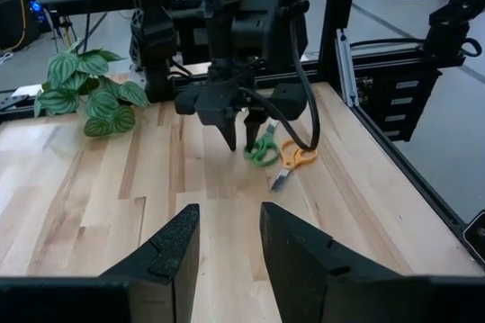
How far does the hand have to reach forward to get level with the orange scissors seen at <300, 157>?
32.0 cm
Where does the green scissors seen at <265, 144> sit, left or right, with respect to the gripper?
Right
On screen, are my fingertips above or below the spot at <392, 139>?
Below
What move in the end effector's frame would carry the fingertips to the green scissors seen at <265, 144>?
8.9 cm right, then 7.6 cm down, then 35.6 cm forward
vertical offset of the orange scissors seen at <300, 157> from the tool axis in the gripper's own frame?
8.6 cm down
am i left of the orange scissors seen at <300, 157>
Yep
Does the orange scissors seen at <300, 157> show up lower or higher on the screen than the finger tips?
Higher
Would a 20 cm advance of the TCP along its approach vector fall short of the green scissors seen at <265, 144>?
Yep
